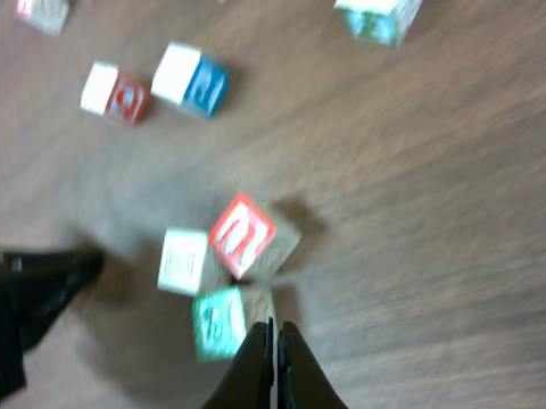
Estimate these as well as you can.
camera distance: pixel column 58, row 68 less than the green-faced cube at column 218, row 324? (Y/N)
N.
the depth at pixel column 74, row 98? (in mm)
324 millimetres.
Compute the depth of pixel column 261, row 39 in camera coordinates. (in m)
0.235 metres.
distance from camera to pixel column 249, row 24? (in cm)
24.2 centimetres.
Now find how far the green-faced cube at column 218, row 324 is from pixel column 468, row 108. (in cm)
15.5 centimetres.
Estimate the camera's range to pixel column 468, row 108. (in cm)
16.9 centimetres.
